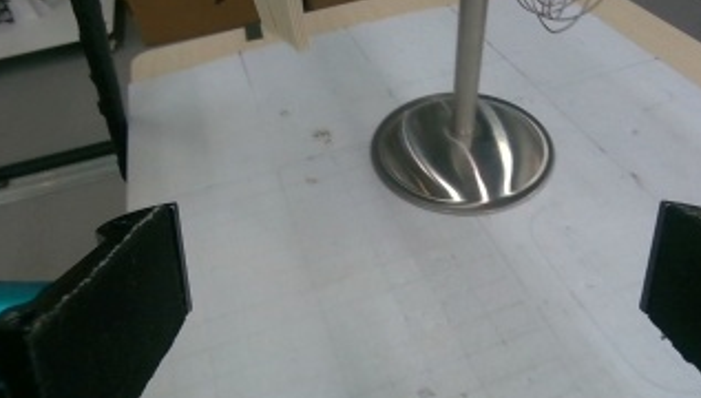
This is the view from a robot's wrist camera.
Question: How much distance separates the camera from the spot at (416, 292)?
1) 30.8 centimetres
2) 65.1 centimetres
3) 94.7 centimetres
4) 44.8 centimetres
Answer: 1) 30.8 centimetres

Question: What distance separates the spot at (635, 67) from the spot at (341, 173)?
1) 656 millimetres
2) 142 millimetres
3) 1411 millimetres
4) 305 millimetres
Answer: 4) 305 millimetres

